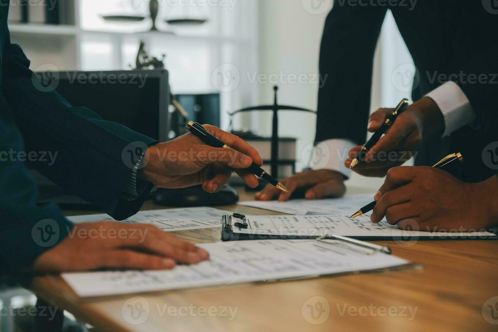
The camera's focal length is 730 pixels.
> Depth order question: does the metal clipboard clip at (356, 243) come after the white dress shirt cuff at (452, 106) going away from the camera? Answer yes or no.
no
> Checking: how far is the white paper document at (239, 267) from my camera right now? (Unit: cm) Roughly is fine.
64cm
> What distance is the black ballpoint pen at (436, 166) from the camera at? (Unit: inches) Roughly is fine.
33in
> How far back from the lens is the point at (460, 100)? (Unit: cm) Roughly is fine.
94cm
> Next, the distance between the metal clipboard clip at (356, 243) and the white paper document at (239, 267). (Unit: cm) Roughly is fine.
13cm
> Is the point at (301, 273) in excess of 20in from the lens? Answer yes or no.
yes
